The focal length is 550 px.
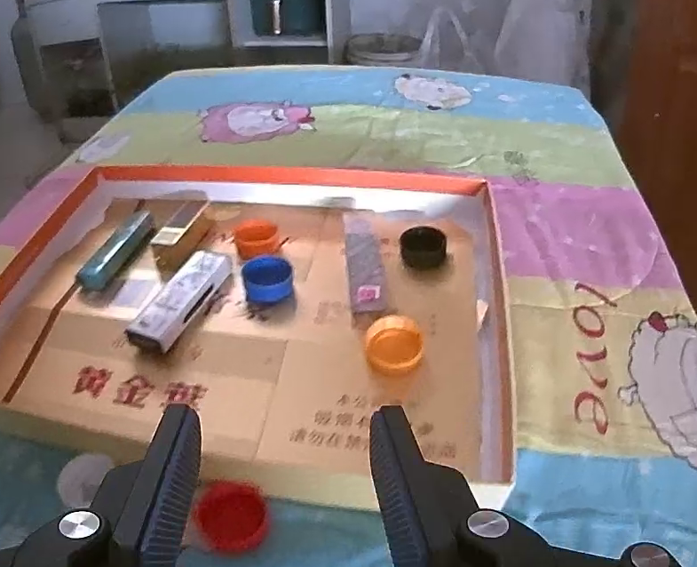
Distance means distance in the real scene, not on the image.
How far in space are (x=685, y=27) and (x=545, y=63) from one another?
634 mm

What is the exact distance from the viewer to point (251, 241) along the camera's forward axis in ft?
1.176

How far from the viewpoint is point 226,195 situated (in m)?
0.394

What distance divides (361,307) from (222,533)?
145mm

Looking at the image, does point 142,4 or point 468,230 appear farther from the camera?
point 142,4

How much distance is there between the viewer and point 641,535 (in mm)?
205

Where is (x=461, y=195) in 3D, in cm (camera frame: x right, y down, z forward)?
(7.8, -5.9, 36.9)

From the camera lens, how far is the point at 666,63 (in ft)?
2.562

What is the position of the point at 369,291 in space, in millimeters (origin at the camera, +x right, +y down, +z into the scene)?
(12, 5, 298)

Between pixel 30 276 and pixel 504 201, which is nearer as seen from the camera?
pixel 30 276

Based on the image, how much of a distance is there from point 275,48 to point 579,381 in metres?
1.712

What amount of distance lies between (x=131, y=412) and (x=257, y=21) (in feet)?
5.609

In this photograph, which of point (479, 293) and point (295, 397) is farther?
point (479, 293)

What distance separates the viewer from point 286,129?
1.660 feet

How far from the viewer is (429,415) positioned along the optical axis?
0.847ft

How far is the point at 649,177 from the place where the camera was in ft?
2.921

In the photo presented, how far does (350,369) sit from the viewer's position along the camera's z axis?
0.278m

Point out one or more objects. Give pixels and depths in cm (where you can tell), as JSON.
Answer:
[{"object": "red cap", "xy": [231, 516], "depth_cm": 21.0}, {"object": "white box", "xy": [179, 299], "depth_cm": 29.6}, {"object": "orange-rimmed cardboard tray", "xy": [496, 291], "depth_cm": 29.4}, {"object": "clear box", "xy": [367, 262]}]
